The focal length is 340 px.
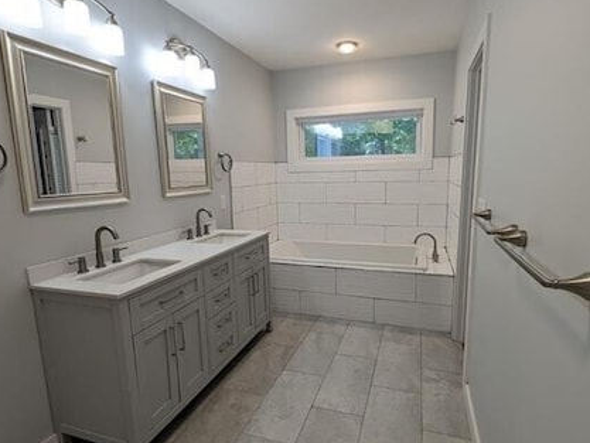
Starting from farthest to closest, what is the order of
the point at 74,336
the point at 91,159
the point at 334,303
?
the point at 334,303 > the point at 91,159 > the point at 74,336

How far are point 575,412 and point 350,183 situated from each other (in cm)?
317

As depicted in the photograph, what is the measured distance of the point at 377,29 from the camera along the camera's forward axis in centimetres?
274

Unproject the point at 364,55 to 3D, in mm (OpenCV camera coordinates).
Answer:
(700, -1646, 3384)

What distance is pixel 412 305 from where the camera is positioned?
9.07 ft

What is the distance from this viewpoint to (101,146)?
191cm

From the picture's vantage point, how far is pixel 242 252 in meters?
2.37

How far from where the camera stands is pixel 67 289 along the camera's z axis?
151 centimetres

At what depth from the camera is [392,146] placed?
3.67 m

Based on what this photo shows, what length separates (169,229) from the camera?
2400 mm

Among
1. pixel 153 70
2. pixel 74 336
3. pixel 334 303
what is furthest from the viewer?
pixel 334 303

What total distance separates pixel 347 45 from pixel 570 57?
2605 millimetres

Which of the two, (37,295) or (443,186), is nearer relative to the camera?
(37,295)

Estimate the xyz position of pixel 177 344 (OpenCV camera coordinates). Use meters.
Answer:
(-0.59, 0.62, 1.76)

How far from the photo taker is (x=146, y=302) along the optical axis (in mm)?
1556

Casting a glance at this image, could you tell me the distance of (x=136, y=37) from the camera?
2.10 metres

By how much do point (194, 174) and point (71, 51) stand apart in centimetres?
108

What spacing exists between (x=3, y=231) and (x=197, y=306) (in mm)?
903

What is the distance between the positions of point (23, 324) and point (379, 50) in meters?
3.34

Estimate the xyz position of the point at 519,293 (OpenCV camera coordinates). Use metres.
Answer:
(0.72, 0.23, 1.06)

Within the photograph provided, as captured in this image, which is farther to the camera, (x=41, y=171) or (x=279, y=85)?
(x=279, y=85)

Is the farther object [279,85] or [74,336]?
[279,85]

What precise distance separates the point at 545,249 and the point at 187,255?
1.74 metres
